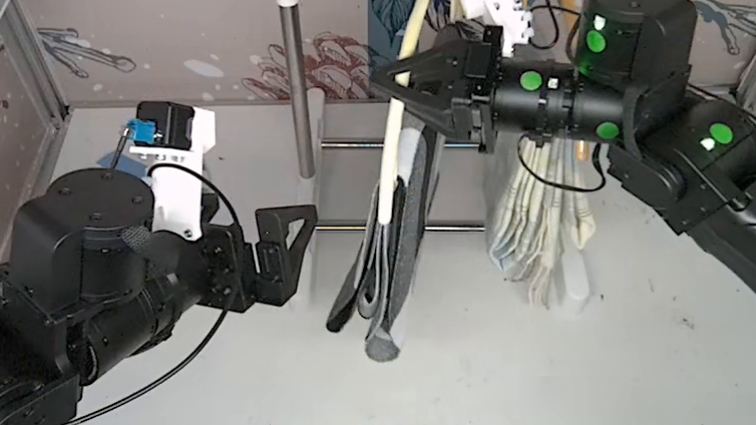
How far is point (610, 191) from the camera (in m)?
1.117
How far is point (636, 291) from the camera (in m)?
1.001
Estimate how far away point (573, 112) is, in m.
0.534
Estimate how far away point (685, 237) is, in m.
0.502
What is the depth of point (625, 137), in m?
0.490
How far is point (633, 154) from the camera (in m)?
0.481
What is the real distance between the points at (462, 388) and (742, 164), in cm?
54.4
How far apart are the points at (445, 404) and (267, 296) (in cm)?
45.7
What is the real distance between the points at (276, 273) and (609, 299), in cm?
64.0
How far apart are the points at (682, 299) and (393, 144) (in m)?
0.621
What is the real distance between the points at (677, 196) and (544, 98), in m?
0.114
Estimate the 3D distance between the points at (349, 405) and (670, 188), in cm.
55.5
